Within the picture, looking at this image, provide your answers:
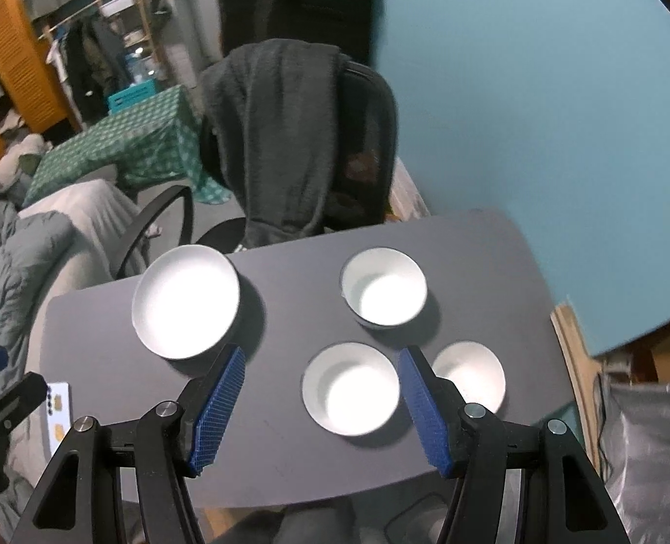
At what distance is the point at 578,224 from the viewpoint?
32.5cm

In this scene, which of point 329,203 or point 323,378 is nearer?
point 323,378

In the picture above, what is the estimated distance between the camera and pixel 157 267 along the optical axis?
1.244 feet

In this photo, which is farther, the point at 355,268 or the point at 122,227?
the point at 122,227

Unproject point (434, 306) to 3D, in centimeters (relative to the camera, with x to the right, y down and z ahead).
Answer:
(13.9, 4.8, 40.4)

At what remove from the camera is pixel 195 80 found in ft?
5.951

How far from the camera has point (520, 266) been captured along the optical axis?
1.426 ft

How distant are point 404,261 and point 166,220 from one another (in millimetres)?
1294

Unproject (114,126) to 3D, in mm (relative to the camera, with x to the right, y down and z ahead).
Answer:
(-1167, -793, 1152)

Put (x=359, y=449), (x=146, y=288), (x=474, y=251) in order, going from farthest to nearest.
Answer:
(x=474, y=251) → (x=146, y=288) → (x=359, y=449)

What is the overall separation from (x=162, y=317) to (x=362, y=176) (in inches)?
15.34

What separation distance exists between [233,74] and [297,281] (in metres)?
0.384

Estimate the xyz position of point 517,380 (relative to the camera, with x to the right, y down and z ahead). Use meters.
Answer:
(0.261, 0.152, 0.350)

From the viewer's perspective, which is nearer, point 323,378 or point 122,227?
point 323,378

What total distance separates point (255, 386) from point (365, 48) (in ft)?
3.336

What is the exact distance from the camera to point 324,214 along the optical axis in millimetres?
597

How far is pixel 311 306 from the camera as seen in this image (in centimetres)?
40.4

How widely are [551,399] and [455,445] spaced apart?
0.420 metres

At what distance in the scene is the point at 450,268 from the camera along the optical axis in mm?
432

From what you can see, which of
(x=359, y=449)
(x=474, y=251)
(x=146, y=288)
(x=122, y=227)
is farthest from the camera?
(x=122, y=227)

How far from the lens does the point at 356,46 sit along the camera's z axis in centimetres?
78.3

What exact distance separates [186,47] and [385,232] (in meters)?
2.243

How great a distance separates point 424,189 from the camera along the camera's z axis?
2.716ft
